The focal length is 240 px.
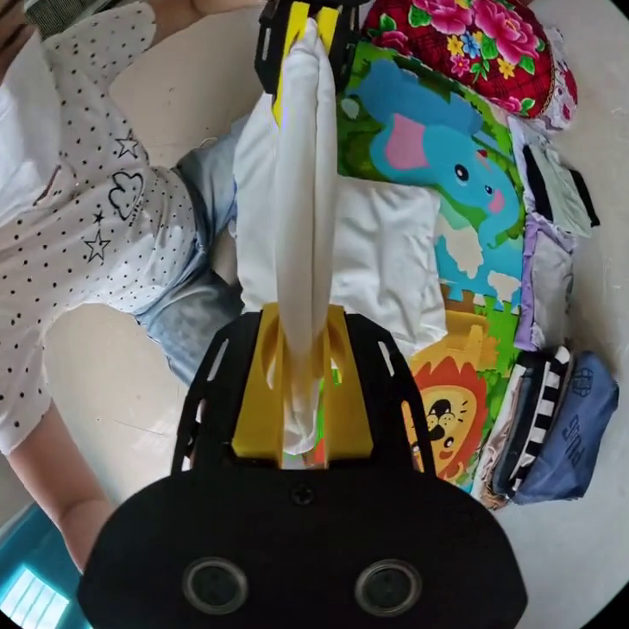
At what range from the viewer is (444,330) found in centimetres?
53.1

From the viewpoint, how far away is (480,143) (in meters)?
0.596

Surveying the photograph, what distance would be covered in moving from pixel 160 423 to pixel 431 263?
1.591 meters

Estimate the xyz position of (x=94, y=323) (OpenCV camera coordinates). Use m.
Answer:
(-1.324, 0.060, 1.095)

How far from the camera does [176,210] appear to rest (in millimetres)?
554

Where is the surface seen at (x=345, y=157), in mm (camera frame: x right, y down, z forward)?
(80, -387, 525)

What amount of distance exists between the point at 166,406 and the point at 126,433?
0.427 m

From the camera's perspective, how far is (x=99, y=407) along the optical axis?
1.121 meters

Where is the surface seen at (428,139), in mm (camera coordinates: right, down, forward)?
(342, -510, 560)

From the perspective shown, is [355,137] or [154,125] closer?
[355,137]

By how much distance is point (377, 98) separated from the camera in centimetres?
52.5

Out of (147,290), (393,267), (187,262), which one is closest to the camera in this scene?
(393,267)

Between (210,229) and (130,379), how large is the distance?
1113 millimetres

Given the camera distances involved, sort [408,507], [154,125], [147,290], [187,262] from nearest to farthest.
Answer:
[408,507]
[147,290]
[187,262]
[154,125]

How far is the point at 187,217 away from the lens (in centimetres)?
60.2

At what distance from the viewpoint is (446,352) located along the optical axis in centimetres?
59.6

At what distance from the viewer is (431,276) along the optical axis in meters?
0.506

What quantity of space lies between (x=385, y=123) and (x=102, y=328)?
67.21 inches

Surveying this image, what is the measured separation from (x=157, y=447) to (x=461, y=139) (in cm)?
211.9

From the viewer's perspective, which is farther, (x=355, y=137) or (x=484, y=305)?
(x=484, y=305)

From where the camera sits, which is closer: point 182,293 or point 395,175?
point 395,175

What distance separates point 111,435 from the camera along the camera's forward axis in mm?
1150

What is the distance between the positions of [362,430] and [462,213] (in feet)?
2.428
